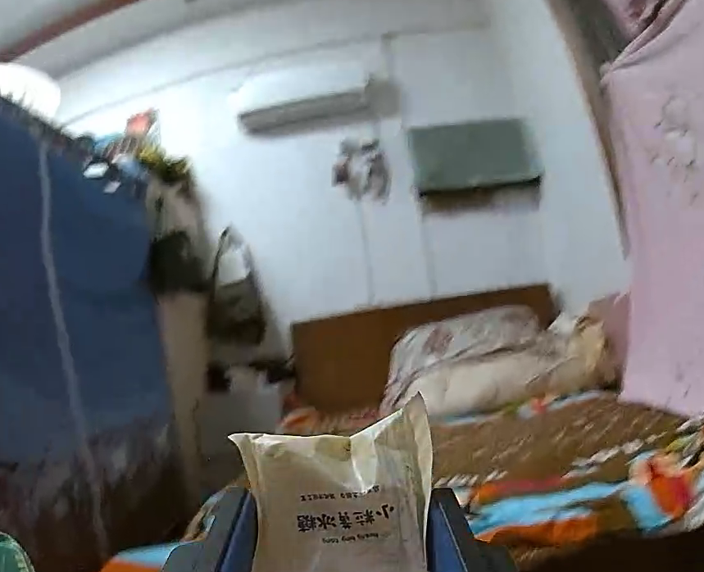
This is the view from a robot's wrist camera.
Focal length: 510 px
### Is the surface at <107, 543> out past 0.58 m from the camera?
Yes

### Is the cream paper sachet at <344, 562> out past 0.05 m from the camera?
Yes

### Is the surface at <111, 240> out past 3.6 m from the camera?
No

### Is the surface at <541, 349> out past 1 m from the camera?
Yes

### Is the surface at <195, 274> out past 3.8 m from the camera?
No

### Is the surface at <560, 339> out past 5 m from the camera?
No

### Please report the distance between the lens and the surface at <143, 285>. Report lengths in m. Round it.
About 1.9 m from the camera.

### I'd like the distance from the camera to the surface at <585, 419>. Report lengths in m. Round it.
It's roughly 1.4 m from the lens.

